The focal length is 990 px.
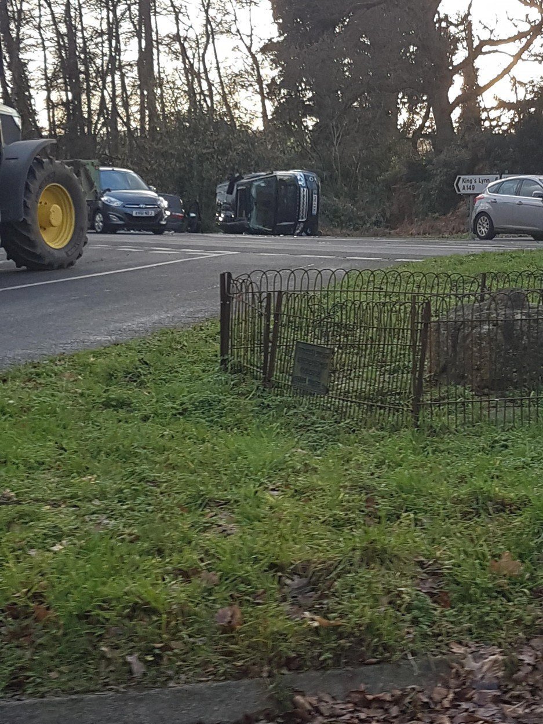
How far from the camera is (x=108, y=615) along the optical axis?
3643 millimetres

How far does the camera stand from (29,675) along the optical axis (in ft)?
11.1

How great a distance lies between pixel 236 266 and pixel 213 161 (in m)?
21.6

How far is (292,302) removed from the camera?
23.2 feet

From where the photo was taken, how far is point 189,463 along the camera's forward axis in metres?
5.28

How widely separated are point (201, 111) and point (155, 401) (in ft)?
103

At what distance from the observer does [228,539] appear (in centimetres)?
428

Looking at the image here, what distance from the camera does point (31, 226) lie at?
12953mm

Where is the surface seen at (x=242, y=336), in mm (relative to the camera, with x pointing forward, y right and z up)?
(7273, -212, 184)

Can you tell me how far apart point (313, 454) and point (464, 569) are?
163 centimetres

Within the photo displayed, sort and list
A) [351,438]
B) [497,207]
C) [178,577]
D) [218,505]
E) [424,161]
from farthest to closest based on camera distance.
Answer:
[424,161]
[497,207]
[351,438]
[218,505]
[178,577]

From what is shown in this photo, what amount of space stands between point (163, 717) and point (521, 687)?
1.24 m

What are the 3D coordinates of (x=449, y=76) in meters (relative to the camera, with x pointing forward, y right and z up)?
(38.09, 6.83, 10.95)

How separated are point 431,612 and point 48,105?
152 ft

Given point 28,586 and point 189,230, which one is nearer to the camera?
point 28,586

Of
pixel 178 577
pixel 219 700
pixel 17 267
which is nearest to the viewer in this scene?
pixel 219 700

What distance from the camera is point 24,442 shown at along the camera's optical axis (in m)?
5.57

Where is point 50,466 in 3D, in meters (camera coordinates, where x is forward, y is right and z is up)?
(5.25, -1.16, -0.55)

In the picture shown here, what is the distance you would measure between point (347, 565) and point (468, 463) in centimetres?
143

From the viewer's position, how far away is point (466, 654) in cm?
359

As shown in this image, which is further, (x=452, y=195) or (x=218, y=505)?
(x=452, y=195)

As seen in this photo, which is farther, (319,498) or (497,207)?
(497,207)

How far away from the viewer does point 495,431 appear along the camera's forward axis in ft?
19.4
